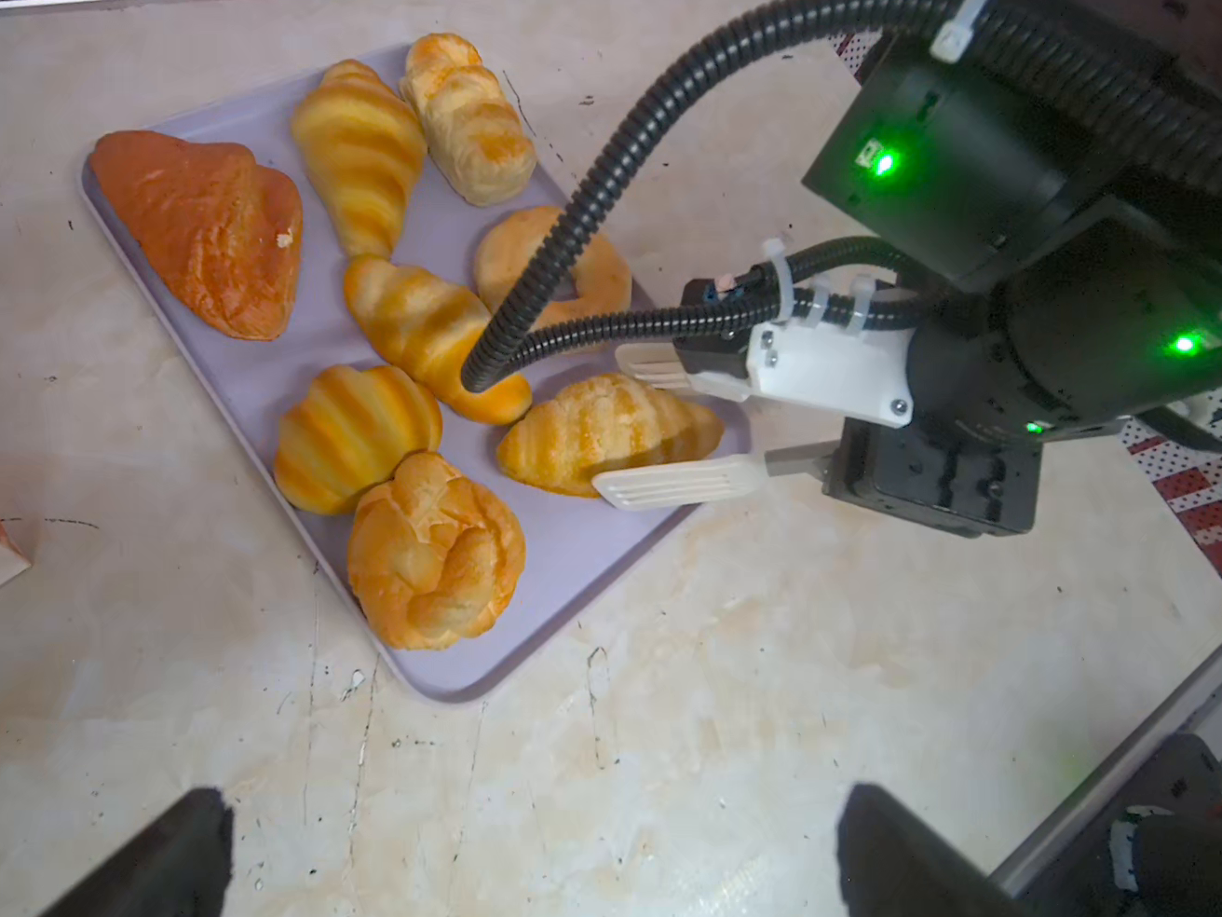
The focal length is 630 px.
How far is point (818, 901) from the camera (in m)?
0.329
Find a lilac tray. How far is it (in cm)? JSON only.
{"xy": [586, 541], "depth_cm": 36.7}
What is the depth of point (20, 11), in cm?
41.2
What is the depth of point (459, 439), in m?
0.371
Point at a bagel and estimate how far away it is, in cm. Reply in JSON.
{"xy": [511, 243], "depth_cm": 39.8}
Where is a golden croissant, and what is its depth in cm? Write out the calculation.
Position in the image: (356, 130)
Edges: (312, 183), (421, 132)
Size in the image = √((421 − 312)² + (183 − 132)²) = 120 px
Real size ≈ 7.5 cm
Depth = focal length × real size ÷ size in the image = 630 × 7.5 ÷ 120 = 39.4 cm
